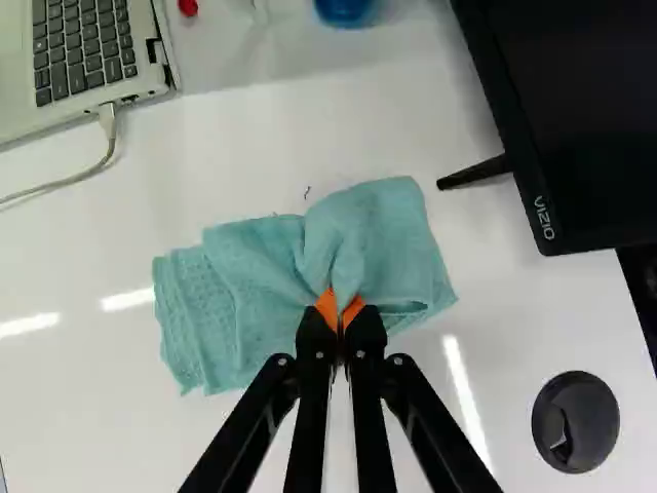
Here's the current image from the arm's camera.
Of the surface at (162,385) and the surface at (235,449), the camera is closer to the surface at (235,449).
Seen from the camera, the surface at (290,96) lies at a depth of 24.3cm.
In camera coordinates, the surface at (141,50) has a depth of 22.7cm.
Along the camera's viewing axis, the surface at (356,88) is 24.6cm out.
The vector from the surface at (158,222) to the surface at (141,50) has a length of 16.9cm.
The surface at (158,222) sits 22.2cm from the camera.
